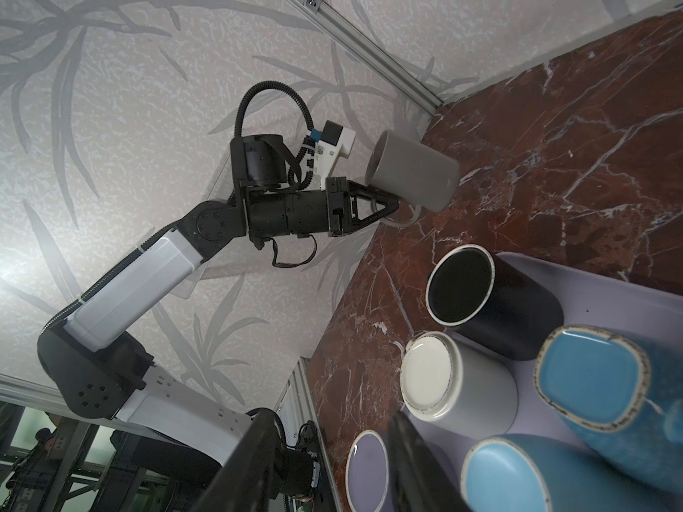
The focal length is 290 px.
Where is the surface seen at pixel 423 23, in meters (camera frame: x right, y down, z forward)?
(0.154, -0.413, 0.558)

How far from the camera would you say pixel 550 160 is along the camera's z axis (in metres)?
0.376

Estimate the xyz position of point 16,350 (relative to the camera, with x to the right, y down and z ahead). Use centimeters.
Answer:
(-74.2, 20.0, 61.5)

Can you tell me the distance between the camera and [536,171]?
386mm

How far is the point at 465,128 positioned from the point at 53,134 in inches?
32.56

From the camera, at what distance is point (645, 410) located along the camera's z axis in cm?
14.2

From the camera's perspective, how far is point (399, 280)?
55.1 centimetres

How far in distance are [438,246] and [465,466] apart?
338 millimetres

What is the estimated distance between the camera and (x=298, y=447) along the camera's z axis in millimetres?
578

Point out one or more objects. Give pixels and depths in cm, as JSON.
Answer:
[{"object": "grey mug", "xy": [410, 178], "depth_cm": 38.5}, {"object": "bench", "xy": [592, 133], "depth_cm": 34.4}]

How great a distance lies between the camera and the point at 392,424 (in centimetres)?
8.8

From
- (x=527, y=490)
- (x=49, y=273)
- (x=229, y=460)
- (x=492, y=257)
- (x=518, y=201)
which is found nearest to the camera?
(x=229, y=460)

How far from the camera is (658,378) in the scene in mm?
144

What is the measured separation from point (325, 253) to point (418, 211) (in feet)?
0.976

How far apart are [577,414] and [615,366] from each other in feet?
0.099

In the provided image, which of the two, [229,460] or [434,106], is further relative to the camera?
[434,106]

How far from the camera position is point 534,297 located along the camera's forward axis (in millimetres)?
269

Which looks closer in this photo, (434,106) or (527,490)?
(527,490)
